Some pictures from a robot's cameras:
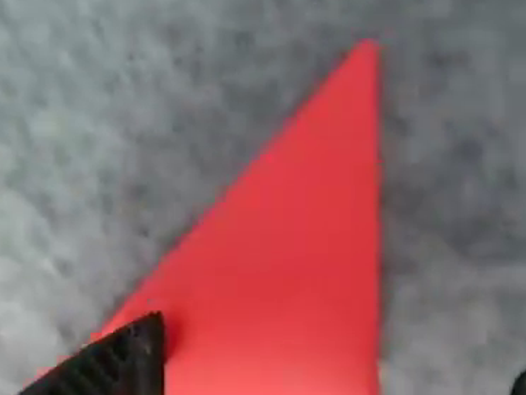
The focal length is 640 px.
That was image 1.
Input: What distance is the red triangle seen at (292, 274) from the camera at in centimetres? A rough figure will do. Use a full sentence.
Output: From the lens, the red triangle seen at (292, 274) is about 12 centimeters away.
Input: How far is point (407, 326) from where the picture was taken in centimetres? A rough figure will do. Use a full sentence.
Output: Point (407, 326) appears at a camera distance of 12 centimeters.
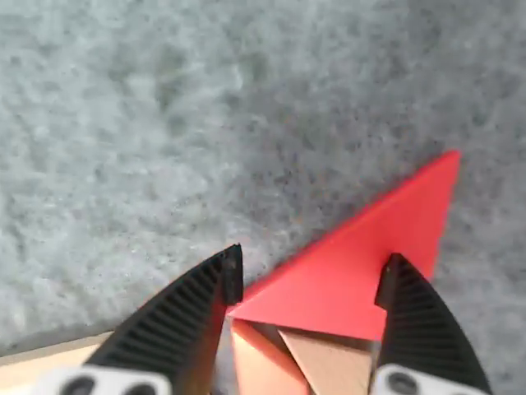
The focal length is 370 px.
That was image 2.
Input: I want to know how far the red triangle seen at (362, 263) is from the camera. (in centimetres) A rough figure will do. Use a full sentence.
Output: The distance from the camera to the red triangle seen at (362, 263) comes out to 12 centimeters.
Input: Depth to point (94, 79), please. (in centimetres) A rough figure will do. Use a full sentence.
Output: The distance between the lens and point (94, 79) is 13 centimeters.
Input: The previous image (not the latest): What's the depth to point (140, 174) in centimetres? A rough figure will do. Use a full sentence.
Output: The estimated depth of point (140, 174) from the camera is 12 centimeters.
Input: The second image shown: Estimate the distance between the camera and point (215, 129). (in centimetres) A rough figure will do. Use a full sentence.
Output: The distance from the camera to point (215, 129) is 13 centimeters.
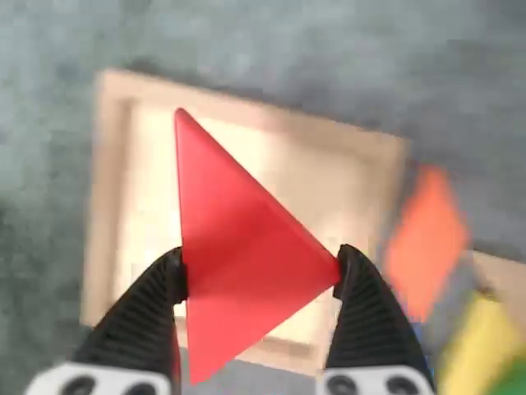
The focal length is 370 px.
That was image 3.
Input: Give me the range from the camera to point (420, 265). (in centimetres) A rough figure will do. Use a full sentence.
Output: Seen from the camera, point (420, 265) lies at a depth of 17 centimeters.
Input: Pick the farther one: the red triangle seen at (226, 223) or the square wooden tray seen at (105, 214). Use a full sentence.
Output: Looking at the red triangle seen at (226, 223) and the square wooden tray seen at (105, 214), the one further back is the square wooden tray.
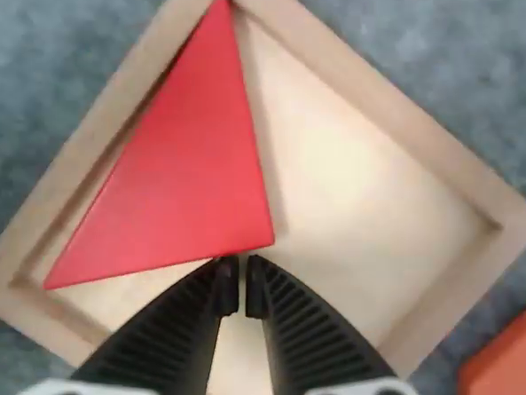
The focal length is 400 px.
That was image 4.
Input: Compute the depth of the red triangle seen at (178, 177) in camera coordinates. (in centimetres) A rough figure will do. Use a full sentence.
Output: In this image, the depth of the red triangle seen at (178, 177) is roughly 11 centimeters.
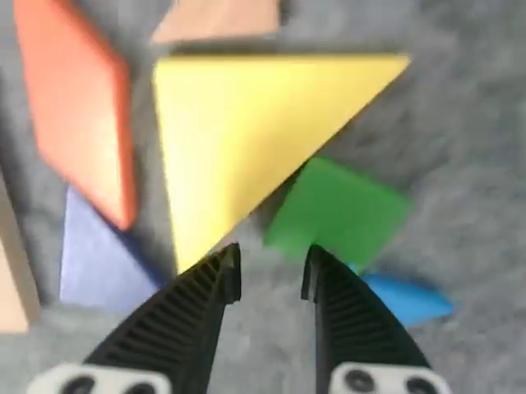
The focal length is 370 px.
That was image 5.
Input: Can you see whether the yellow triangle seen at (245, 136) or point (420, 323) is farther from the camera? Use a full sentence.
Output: Of the yellow triangle seen at (245, 136) and point (420, 323), the one farther from the camera is point (420, 323).
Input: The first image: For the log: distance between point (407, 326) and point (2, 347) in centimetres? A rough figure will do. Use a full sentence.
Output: Point (2, 347) lies at a distance from point (407, 326) of about 8 centimeters.
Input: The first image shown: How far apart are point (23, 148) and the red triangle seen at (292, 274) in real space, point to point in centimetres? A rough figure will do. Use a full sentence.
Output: From point (23, 148) to the red triangle seen at (292, 274) it is 6 centimeters.
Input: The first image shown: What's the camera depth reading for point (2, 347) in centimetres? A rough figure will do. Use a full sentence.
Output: The z-distance from the camera to point (2, 347) is 13 centimeters.
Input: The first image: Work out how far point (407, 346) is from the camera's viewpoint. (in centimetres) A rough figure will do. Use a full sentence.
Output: The distance between the lens and point (407, 346) is 13 centimeters.
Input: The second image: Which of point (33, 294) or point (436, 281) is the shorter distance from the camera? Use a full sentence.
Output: Looking at point (33, 294) and point (436, 281), the camera sits closer to point (436, 281).
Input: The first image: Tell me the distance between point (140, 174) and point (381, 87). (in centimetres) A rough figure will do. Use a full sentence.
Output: Measured point to point, point (140, 174) and point (381, 87) are 5 centimeters apart.
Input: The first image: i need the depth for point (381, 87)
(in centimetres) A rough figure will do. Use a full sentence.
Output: From where the picture was taken, point (381, 87) is about 12 centimeters away.
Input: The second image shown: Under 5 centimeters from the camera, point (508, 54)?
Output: No.
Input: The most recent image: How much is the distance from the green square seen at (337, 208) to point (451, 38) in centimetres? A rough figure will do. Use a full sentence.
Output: The distance from the green square seen at (337, 208) to point (451, 38) is 5 centimeters.
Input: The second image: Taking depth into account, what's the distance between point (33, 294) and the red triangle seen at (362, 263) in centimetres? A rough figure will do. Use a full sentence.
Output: From point (33, 294) to the red triangle seen at (362, 263) it is 13 centimeters.
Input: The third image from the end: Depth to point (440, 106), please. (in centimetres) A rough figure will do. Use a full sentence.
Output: The distance from the camera to point (440, 106) is 15 centimeters.
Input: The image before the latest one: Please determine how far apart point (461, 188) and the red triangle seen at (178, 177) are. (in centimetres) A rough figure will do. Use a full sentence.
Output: The distance separating point (461, 188) and the red triangle seen at (178, 177) is roughly 8 centimeters.
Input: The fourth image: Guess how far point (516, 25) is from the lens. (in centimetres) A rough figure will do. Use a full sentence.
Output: Point (516, 25) has a depth from the camera of 11 centimeters.
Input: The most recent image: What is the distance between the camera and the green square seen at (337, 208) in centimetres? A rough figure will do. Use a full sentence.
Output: The green square seen at (337, 208) has a depth from the camera of 11 centimeters.
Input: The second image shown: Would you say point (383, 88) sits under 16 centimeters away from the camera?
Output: Yes.
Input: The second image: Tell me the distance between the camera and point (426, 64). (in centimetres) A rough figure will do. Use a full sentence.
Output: Point (426, 64) is at a depth of 12 centimeters.
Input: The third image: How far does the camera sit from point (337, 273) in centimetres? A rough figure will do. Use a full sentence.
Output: The camera sees point (337, 273) at a depth of 12 centimeters.
